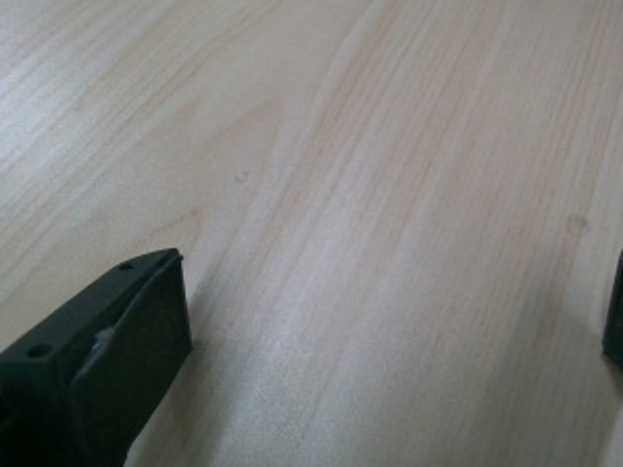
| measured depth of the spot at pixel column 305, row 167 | 12.2 cm. |
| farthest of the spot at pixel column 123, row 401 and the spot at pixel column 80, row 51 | The spot at pixel column 80, row 51. |
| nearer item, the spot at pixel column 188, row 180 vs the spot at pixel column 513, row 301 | The spot at pixel column 513, row 301. |
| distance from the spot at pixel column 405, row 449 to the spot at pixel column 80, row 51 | 14.9 cm. |
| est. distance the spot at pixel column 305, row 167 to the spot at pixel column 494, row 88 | 6.2 cm. |
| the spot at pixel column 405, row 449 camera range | 8.8 cm. |
